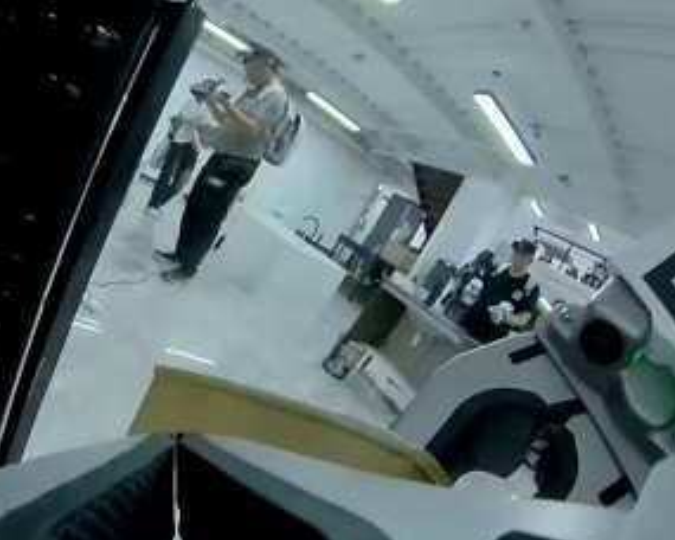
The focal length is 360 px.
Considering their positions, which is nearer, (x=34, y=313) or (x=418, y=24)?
(x=34, y=313)

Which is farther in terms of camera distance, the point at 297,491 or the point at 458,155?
the point at 458,155

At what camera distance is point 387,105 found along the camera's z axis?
520.5 centimetres

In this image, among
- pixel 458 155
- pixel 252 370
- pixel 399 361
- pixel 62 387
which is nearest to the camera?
pixel 62 387

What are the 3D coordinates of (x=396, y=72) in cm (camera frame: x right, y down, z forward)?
(77.3, -211.9, 390.2)

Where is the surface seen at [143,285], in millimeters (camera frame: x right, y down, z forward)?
(-1173, 104, 1987)

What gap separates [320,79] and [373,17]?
1718 millimetres

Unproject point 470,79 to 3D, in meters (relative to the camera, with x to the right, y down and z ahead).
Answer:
(1.459, -1.861, 3.651)

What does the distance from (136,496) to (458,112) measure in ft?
16.274

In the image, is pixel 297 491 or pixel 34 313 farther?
pixel 34 313

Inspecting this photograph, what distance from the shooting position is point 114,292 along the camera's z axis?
170.1 centimetres

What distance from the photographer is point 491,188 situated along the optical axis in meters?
5.361

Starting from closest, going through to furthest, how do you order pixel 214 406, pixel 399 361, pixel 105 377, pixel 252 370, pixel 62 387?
pixel 214 406, pixel 62 387, pixel 105 377, pixel 252 370, pixel 399 361

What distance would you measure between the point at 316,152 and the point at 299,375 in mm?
3819

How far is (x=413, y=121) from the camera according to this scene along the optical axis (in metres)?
5.311

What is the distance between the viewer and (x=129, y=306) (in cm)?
168.9

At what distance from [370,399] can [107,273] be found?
2.188 metres

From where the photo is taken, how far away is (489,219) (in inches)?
207.83

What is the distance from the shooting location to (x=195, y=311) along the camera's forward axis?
2.198 metres

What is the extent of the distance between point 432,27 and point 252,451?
3.835 m

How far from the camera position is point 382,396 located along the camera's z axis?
2.927m

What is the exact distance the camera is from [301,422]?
14.0 cm

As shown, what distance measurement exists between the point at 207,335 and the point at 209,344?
0.346 feet
